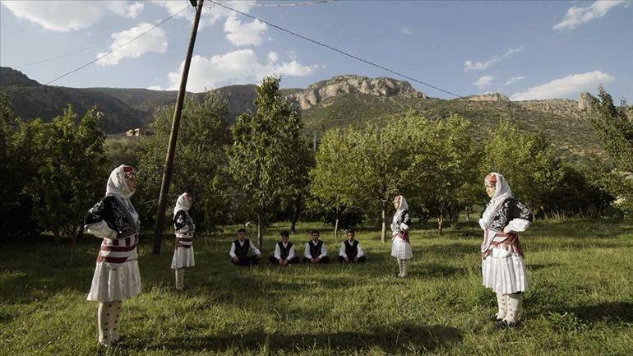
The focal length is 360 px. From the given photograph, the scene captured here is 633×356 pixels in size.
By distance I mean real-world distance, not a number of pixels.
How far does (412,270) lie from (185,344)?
7213mm

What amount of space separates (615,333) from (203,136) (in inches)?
1517

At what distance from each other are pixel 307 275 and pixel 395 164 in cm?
986

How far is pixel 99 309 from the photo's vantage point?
511 cm

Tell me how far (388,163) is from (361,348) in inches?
535

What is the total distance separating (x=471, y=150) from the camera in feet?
85.1

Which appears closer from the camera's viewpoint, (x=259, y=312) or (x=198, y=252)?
(x=259, y=312)

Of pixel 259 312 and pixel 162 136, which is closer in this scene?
pixel 259 312

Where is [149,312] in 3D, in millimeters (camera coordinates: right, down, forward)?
(-3126, 2519, 6672)

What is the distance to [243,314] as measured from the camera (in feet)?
21.6

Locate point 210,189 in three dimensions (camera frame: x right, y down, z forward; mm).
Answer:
(-5651, 611, 18953)

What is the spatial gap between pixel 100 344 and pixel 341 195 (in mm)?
14984

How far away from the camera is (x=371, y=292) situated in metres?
8.12

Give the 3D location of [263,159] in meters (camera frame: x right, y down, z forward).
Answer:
(-1.99, -0.68, 13.42)

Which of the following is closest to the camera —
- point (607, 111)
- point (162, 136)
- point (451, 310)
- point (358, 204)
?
point (451, 310)

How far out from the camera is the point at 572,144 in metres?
67.7

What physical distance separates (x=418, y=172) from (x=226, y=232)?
13620 mm

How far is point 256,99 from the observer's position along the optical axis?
1447 centimetres

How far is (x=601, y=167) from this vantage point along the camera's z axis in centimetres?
1506

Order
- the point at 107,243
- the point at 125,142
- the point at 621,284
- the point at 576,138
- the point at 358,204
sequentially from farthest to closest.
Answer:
1. the point at 576,138
2. the point at 125,142
3. the point at 358,204
4. the point at 621,284
5. the point at 107,243

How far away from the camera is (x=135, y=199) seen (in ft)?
66.1

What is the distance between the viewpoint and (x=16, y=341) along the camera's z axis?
5402 millimetres

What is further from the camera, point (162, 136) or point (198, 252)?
point (162, 136)
